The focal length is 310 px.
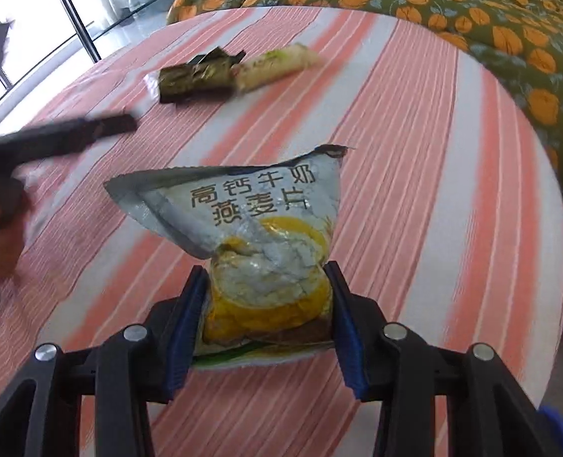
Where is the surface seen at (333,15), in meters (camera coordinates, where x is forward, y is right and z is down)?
(0.338, 0.076, -0.284)

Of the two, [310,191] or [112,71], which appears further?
[112,71]

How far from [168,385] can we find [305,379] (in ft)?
0.292

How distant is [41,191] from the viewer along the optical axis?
24.8 cm

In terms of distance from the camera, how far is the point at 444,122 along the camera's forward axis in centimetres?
21.2

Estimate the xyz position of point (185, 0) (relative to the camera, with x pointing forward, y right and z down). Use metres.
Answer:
(0.481, -0.193, -0.464)

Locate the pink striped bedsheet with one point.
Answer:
(437, 179)

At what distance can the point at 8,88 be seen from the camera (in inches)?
71.88

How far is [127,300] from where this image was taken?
173mm

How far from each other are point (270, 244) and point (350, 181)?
0.112 meters

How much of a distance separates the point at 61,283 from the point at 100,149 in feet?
0.478

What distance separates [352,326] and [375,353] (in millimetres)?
12

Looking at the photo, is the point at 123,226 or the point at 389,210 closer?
the point at 389,210

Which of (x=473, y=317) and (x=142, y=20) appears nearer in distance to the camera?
(x=473, y=317)

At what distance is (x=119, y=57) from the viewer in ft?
1.293

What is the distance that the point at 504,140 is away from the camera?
0.194 meters

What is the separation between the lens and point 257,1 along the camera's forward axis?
43.1cm

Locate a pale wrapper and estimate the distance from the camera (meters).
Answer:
[282, 62], 0.263 meters

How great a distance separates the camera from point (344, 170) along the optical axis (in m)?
0.202
